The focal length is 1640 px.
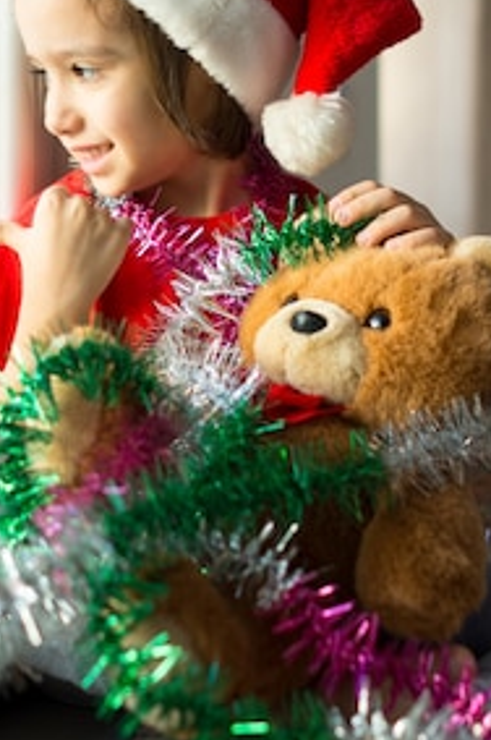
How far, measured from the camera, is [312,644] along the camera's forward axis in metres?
0.87

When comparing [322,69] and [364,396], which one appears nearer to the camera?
[364,396]

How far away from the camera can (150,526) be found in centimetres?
83

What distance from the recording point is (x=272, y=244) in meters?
0.99

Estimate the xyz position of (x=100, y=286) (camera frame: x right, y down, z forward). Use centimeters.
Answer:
(-9, -5, 96)

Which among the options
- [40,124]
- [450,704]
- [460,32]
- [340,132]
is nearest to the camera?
[450,704]

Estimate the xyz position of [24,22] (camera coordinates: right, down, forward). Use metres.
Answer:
(-0.15, -0.24, 1.10)

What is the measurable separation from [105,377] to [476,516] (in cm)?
22

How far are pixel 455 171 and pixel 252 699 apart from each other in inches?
123

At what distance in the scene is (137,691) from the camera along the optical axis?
81 centimetres

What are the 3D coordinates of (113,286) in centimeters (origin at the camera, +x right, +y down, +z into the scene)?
(-9, -6, 110)

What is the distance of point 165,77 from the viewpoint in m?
1.10

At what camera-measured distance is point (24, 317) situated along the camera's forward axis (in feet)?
3.13

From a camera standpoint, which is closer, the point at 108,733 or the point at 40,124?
the point at 108,733

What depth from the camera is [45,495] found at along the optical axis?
851mm

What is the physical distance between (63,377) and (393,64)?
3425 millimetres

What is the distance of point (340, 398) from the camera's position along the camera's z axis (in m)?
0.90

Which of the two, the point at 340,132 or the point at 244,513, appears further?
the point at 340,132

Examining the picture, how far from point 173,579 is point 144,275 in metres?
0.31

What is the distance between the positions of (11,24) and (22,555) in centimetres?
54

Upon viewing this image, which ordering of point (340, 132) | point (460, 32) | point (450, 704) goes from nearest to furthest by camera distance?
1. point (450, 704)
2. point (340, 132)
3. point (460, 32)

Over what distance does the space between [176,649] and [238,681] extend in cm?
5

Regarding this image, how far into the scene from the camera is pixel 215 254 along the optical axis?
109 centimetres
